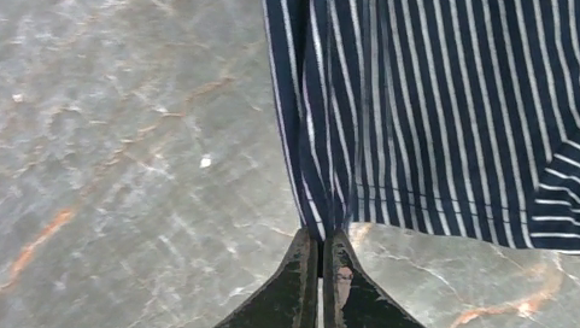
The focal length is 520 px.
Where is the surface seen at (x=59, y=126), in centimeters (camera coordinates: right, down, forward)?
(-11.6, -1.9, 27.2)

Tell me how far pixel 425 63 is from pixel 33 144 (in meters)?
0.201

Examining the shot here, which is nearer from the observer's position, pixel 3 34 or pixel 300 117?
pixel 300 117

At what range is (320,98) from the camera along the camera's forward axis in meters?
0.146

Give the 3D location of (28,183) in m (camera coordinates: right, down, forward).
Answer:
(-0.136, 0.010, 0.281)

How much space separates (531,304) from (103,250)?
0.210 meters

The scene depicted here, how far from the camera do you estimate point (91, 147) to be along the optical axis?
10.58 inches

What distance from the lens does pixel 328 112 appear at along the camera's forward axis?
0.148 meters

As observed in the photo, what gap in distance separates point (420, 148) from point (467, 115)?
2.4 cm

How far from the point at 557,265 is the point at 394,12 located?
0.129 m

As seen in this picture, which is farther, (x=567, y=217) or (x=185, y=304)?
(x=185, y=304)

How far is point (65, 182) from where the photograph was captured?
275 mm

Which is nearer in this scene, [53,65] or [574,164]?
[574,164]

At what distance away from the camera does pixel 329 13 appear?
0.144 metres

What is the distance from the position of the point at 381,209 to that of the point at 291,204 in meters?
0.043

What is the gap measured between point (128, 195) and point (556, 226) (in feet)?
0.659

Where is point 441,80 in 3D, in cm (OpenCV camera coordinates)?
(6.3, -3.5, 21.3)

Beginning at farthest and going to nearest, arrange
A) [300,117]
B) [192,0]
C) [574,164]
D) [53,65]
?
[53,65] → [192,0] → [574,164] → [300,117]

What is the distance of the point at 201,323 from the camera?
0.264 meters

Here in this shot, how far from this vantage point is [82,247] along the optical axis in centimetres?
27.7

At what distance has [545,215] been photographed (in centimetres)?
21.1

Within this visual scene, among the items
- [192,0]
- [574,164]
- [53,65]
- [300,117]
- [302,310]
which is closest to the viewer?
[302,310]

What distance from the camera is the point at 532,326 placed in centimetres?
22.2
